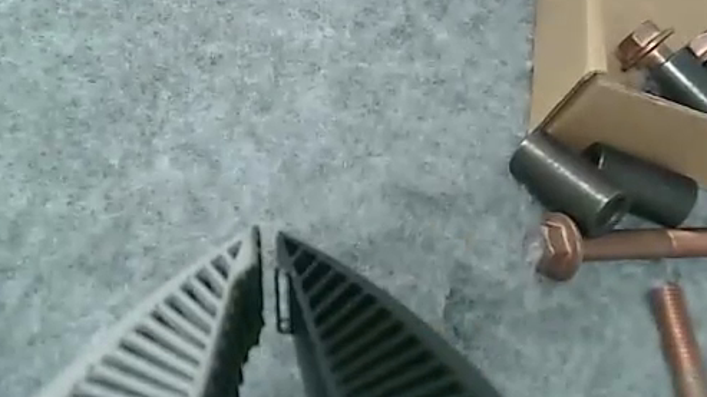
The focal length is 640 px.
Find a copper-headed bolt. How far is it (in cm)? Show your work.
Position in the image: (644, 48)
Edges: (642, 24), (647, 66)
Apparent size = sqrt((647 - 642)^2 + (66 - 24)^2) = 42 px
True size ≈ 1.6 cm
Depth = focal length * true size / apparent size = 640 * 1.6 / 42 = 24.4 cm
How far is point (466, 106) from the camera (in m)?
0.217
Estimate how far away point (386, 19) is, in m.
0.230
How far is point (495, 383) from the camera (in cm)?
17.3
